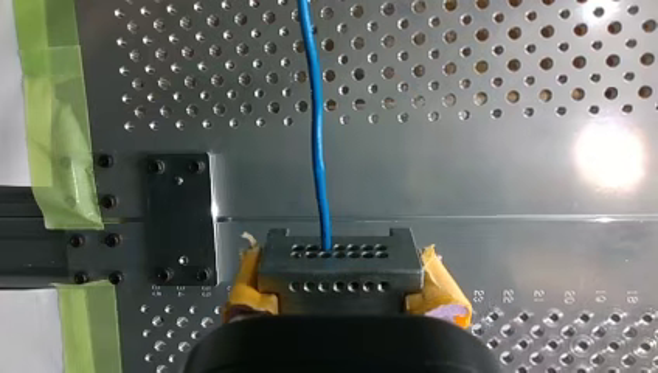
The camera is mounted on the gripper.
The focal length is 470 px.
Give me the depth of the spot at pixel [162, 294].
360 mm.
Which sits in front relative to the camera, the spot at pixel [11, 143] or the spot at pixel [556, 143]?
The spot at pixel [556, 143].
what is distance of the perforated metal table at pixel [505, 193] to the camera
315 mm.
